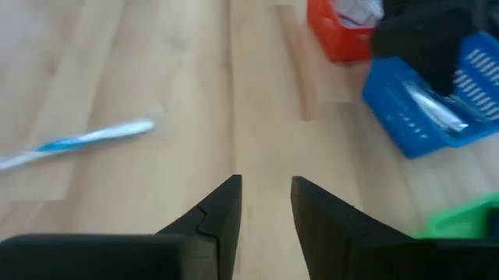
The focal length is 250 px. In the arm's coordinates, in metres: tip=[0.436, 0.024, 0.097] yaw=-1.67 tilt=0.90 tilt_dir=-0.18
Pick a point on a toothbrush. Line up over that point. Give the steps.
Toothbrush: pixel (68, 144)
Going straight down, the gripper lands at: (247, 235)
Gap right in the picture ~ -0.154 m
Gap up in the picture ~ 0.067 m
Picture right, in the arm's axes = (cos(yaw), sin(yaw)) = (cos(-1.67), sin(-1.67)) = (-0.099, -0.995)
Picture up, in the arm's axes = (-sin(yaw), cos(yaw)) = (0.995, -0.099)
Move = gap right * picture right + gap up * picture up = -0.154 * (-0.099, -0.995) + 0.067 * (0.995, -0.099) = (0.082, 0.147) m
Target = tip + move = (0.436, 0.024) + (0.082, 0.147) = (0.518, 0.171) m
Length of the move = sqrt(0.082**2 + 0.147**2) = 0.168 m
Lined up before moving (within 0.02 m)? 0.168 >= 0.02, so no
